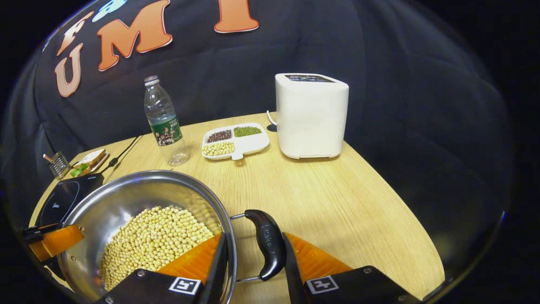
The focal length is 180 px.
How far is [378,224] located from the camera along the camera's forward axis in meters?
0.185

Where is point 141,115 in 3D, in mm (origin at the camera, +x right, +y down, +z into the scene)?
(-511, -178, 543)

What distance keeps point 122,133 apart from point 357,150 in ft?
3.627

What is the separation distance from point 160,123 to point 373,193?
0.407m

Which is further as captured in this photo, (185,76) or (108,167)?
(185,76)

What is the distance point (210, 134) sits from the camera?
17.62 inches

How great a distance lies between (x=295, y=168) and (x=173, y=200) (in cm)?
21.5

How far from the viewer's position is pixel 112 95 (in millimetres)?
446

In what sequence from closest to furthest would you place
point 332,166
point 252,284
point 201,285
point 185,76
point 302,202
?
point 201,285
point 252,284
point 302,202
point 332,166
point 185,76

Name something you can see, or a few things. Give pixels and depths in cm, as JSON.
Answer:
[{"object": "pot", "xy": [132, 193], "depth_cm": 18.2}]

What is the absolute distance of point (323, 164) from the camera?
12.53 inches

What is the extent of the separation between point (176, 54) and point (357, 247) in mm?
756

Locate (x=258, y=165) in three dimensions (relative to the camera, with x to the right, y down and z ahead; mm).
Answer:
(-23, 28, 330)

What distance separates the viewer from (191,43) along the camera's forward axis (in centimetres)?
45.5

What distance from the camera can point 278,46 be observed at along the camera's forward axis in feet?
1.775

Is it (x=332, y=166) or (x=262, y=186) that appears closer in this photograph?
(x=262, y=186)

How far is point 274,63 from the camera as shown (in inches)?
22.74

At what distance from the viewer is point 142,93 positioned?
49.7cm
